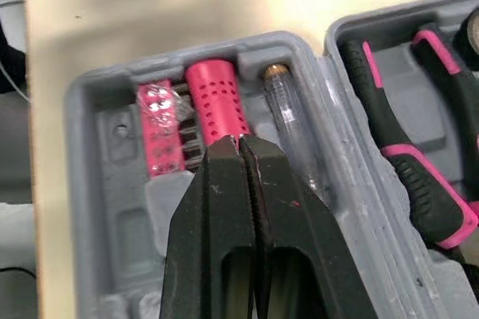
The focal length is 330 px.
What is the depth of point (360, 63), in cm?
15.8
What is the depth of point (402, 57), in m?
0.165
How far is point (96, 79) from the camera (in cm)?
16.0
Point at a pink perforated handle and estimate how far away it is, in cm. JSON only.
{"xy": [217, 97], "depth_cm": 15.5}
